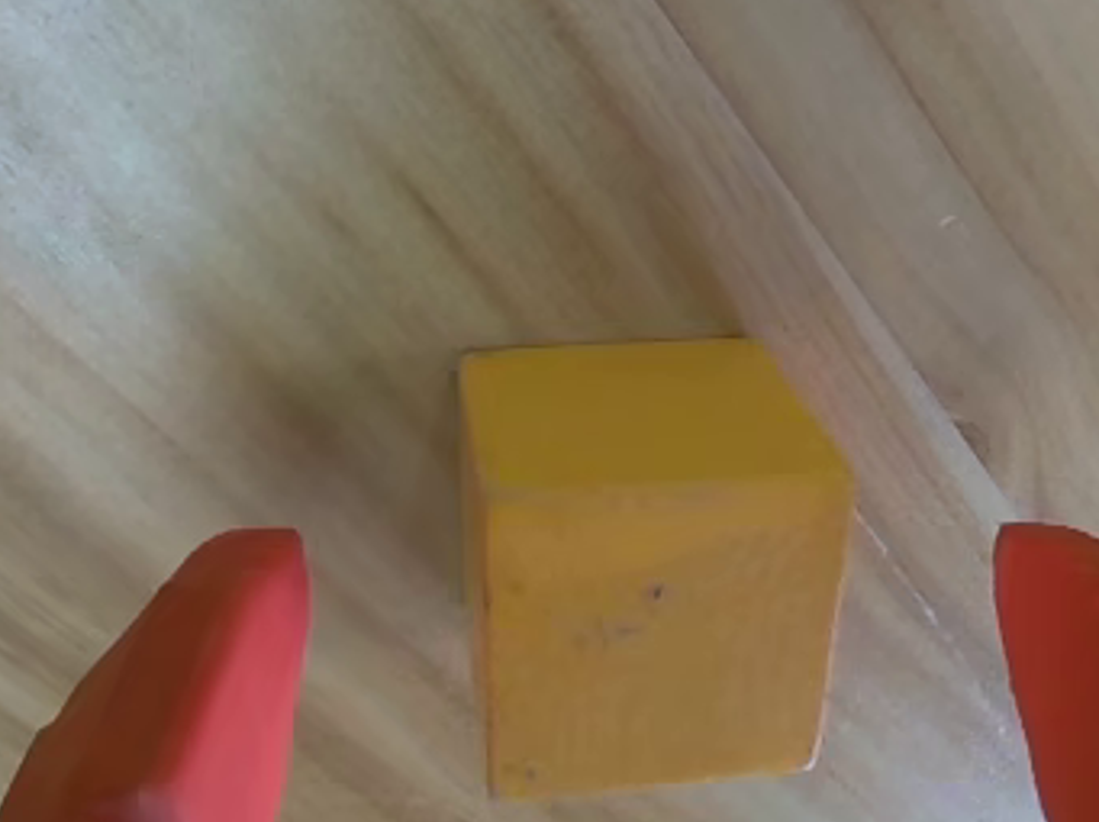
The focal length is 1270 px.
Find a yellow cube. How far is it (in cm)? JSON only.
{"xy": [642, 568], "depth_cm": 13.0}
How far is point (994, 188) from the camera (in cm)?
16.1
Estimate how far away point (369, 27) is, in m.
0.14
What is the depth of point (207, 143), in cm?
14.0
